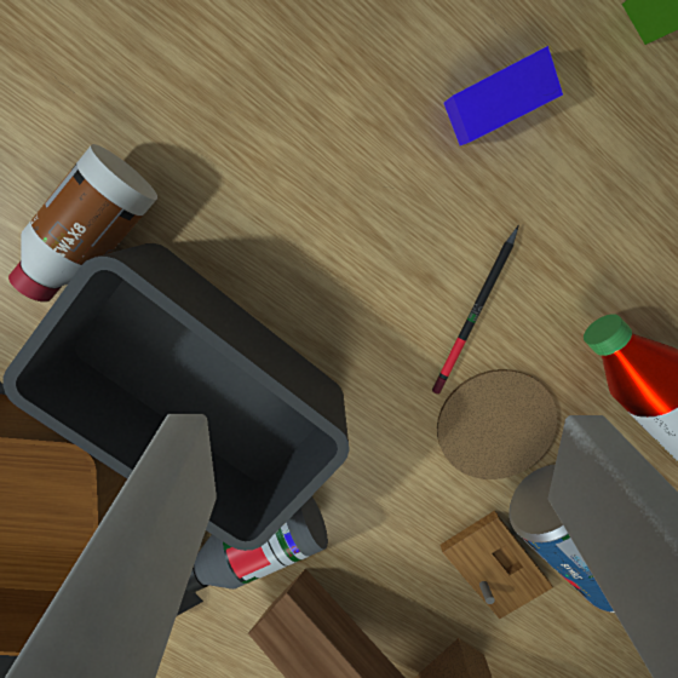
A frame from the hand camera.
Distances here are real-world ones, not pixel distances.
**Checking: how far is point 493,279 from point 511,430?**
5 inches.

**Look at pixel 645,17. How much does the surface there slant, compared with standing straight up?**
0°.

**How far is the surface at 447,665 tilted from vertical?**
0°.

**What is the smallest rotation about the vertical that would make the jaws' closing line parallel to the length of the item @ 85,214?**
46°.

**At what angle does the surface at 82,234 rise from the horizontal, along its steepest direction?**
26°.

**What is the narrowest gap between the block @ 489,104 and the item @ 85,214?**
8 inches.

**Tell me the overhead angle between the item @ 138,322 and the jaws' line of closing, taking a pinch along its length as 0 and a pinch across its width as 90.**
41°.

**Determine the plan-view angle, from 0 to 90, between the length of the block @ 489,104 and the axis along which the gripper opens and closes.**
26°.

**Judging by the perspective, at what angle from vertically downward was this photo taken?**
17°.

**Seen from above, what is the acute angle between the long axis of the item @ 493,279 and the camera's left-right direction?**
68°.

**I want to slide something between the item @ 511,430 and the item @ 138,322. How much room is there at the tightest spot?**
3 inches.

